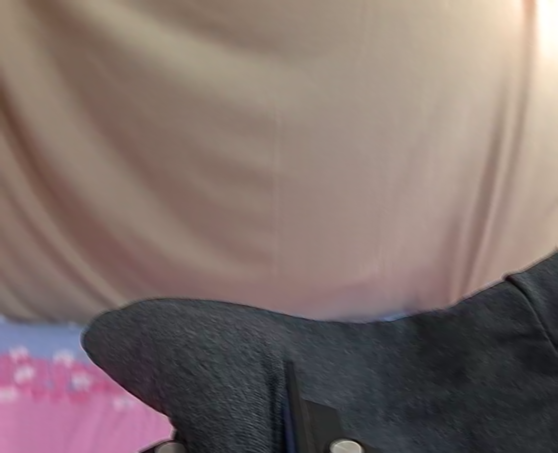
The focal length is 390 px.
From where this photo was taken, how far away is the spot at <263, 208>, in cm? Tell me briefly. The camera is 54.8 cm from the spot at <263, 208>.
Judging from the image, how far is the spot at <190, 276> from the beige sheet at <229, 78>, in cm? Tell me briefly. About 29.9 cm apart.
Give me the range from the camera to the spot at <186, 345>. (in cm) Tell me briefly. The spot at <186, 345> sits about 10.6 cm away.
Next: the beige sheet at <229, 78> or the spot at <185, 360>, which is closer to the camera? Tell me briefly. That's the spot at <185, 360>.
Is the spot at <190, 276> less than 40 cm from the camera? No
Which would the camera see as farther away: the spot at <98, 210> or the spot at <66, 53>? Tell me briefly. It's the spot at <98, 210>.
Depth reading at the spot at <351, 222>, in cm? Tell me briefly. It's 59.1 cm away.
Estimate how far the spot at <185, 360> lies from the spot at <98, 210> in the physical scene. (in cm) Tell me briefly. Looks like 48.0 cm.
